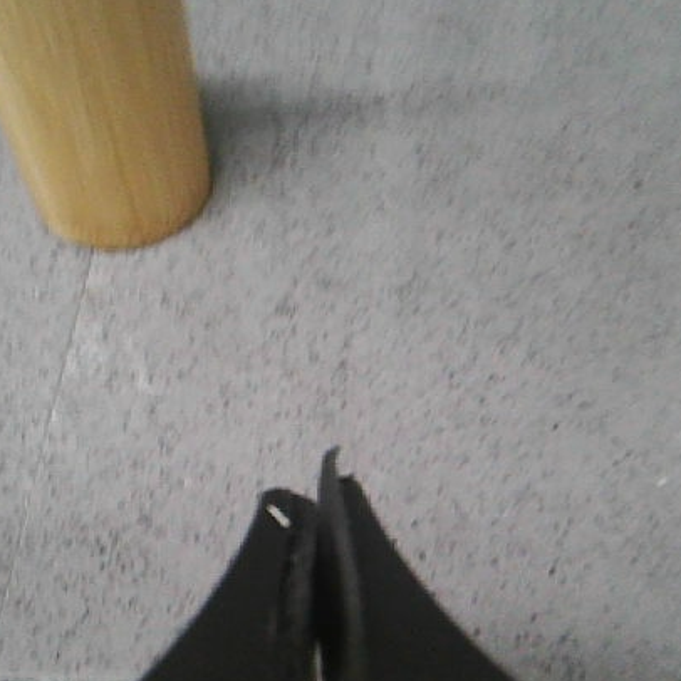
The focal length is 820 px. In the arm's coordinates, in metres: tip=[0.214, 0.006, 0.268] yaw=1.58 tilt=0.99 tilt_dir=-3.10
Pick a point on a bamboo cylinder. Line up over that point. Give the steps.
Bamboo cylinder: pixel (71, 24)
Going straight down, the gripper lands: below the picture
Error right in the picture: about -0.075 m
Error up in the picture: about 0.189 m
Picture right, in the arm's axes = (cos(yaw), sin(yaw)) = (cos(1.58), sin(1.58)) = (-0.009, 1.000)
Picture up, in the arm's axes = (-sin(yaw), cos(yaw)) = (-1.000, -0.009)
Move = error right * picture right + error up * picture up = -0.075 * (-0.009, 1.000) + 0.189 * (-1.000, -0.009) = (-0.188, -0.077) m
Target = tip + move = (0.214, 0.006) + (-0.188, -0.077) = (0.026, -0.071) m
Length of the move = sqrt((-0.188)^2 + (-0.077)^2) = 0.203 m
Lined up already (within 0.02 m)? 0.203 >= 0.02, so no
